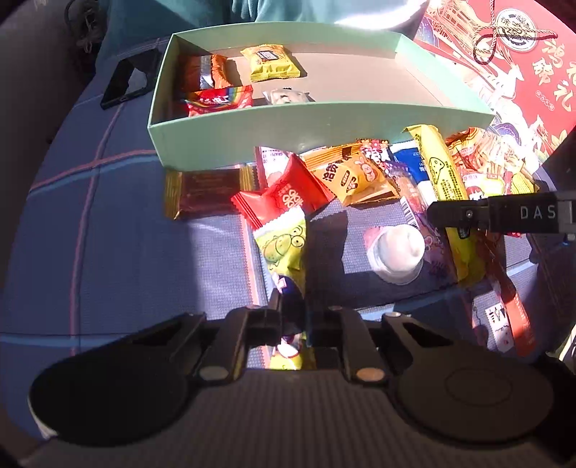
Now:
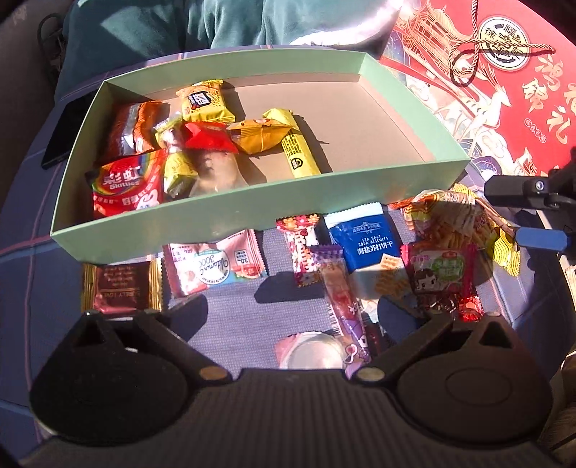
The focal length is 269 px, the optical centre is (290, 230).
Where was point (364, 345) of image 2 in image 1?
[439, 235]
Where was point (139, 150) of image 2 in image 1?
[218, 87]
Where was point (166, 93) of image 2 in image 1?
[230, 51]
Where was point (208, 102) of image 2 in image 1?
[276, 58]
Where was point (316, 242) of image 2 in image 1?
[388, 158]
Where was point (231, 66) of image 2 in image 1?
[289, 33]
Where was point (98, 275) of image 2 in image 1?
[185, 179]
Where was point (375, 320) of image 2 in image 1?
hidden
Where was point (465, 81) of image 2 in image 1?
[486, 60]
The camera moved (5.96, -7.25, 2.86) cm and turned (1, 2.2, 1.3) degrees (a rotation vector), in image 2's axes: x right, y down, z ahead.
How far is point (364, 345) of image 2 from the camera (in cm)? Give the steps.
Match in image 1: (439, 235)
Lens distortion: too large to triangulate
Estimated depth ≈ 16.6 cm
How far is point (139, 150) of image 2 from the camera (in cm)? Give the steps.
Match in image 1: (218, 87)
Lens distortion: too large to triangulate
Estimated depth ≈ 23.4 cm
